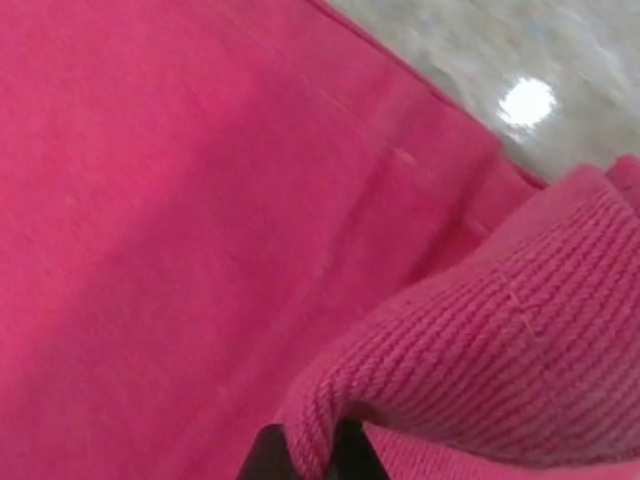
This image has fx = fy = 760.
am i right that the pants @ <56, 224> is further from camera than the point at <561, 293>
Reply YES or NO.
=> YES
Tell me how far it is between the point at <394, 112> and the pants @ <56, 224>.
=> Approximately 10.1 cm
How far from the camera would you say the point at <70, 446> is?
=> Approximately 22.0 cm
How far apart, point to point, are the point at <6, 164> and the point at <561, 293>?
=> Approximately 17.1 cm
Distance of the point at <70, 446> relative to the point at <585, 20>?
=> Approximately 18.0 cm
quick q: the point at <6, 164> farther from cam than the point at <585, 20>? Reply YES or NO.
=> YES
